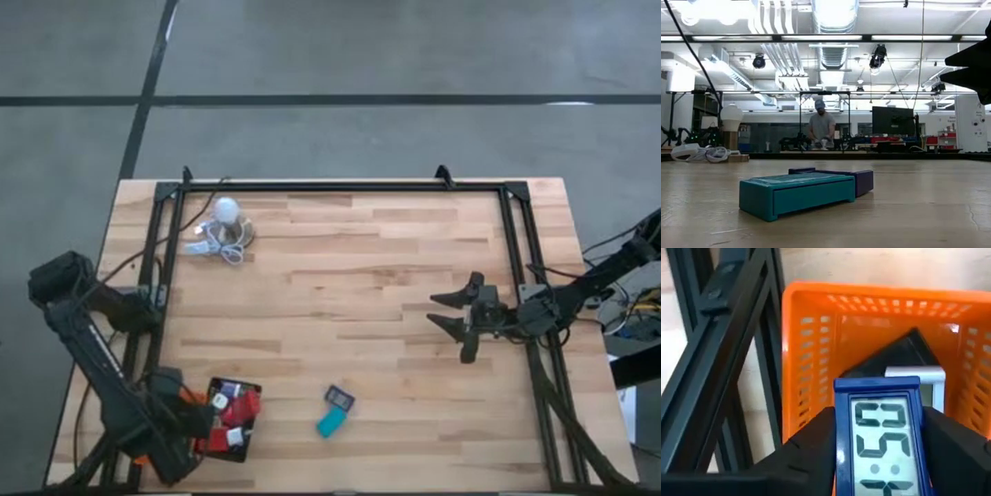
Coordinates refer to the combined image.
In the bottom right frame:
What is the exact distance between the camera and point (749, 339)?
15.5cm

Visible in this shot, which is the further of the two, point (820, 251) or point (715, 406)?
point (820, 251)

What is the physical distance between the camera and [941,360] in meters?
0.17

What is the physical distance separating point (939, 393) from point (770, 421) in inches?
5.17

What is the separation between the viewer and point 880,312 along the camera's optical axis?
168 millimetres

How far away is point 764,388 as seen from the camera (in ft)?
0.67

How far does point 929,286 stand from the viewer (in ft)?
0.55

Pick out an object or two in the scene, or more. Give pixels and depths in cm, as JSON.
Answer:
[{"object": "blue digital clock", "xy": [878, 441], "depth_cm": 9.3}, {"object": "orange tray", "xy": [805, 343], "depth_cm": 16.0}]

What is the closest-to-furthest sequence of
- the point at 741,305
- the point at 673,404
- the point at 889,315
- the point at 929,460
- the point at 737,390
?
1. the point at 929,460
2. the point at 673,404
3. the point at 741,305
4. the point at 889,315
5. the point at 737,390

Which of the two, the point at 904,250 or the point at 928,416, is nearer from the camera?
the point at 928,416

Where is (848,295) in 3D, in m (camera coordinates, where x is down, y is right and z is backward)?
(-0.039, 0.011, -0.133)

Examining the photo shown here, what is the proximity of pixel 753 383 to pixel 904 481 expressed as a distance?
0.551 feet

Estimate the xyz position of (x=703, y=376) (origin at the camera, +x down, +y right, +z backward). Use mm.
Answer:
(2, -55, -126)

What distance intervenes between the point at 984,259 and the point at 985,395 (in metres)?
0.09

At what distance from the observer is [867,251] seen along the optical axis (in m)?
0.17

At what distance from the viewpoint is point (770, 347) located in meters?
0.20

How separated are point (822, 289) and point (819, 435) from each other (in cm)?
8.0

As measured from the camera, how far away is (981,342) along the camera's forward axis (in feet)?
0.45
